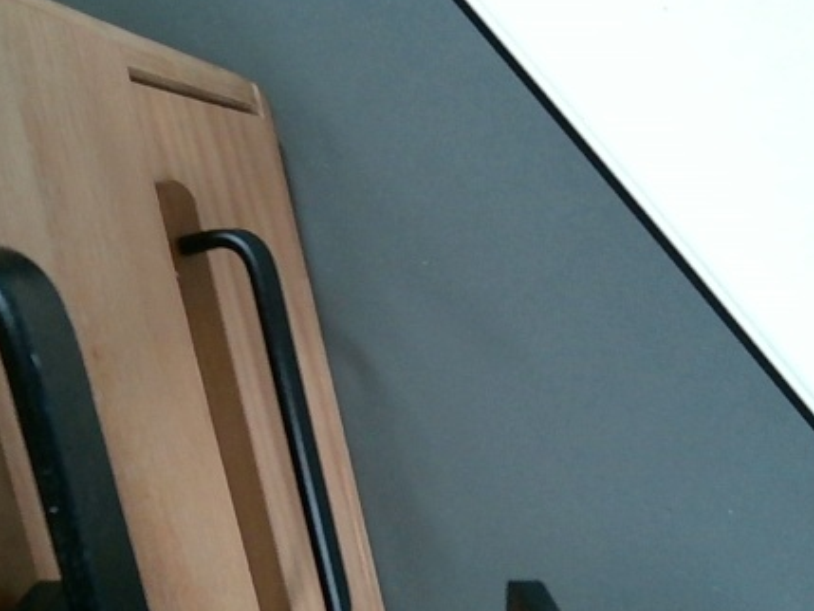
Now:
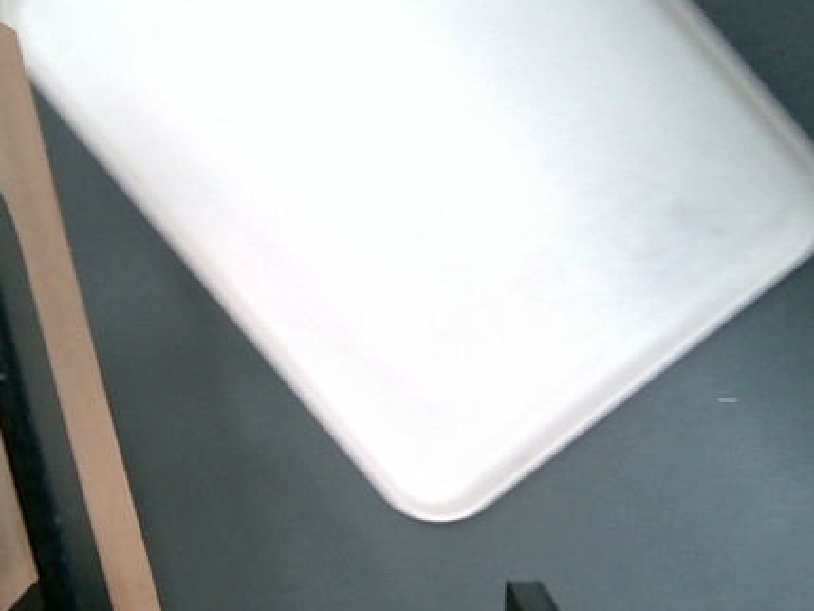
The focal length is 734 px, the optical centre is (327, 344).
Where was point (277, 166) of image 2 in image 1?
[752, 54]
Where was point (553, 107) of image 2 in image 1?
out of view
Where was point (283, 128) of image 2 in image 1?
[765, 4]
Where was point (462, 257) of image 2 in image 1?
out of view
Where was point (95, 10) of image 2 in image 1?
out of view
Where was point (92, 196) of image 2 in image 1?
[503, 99]
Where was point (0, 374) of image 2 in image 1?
moved
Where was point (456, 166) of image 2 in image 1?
out of view
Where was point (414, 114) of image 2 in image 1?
out of view
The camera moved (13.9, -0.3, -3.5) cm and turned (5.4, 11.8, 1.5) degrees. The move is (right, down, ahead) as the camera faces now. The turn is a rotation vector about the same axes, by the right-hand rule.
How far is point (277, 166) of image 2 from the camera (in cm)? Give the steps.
In image 1: (752, 54)
Lens distortion: small
With the camera's turn undone = (752, 54) rotated by (-5.4, -11.8, -1.5) degrees = (554, 145)
Shift in x = 554 - 277 = 277 px
Pixels from centre = 554 - 327 = 227 px
Depth = (focal length * move right - pixels from centre * move ahead) / shift = (734 * 13.9 - 227 * (-3.5)) / 277 = (10202.6 - (-794.5)) / 277 = 10997.1 / 277 = 39.7 cm
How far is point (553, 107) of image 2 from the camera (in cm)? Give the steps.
In image 1: out of view, so can't triangulate
Depth by eye ≈ 37.0 cm
